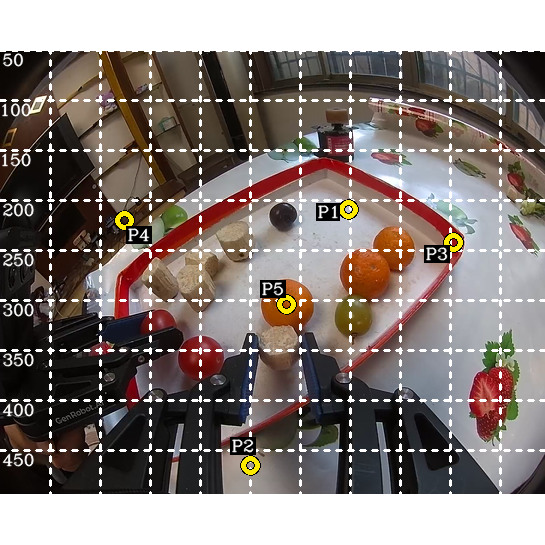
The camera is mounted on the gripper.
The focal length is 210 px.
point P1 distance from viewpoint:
8.2 in
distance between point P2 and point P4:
77.1 in
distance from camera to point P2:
3.9 in
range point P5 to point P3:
6.3 in
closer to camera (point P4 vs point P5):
Point P5
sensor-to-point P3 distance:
5.3 in
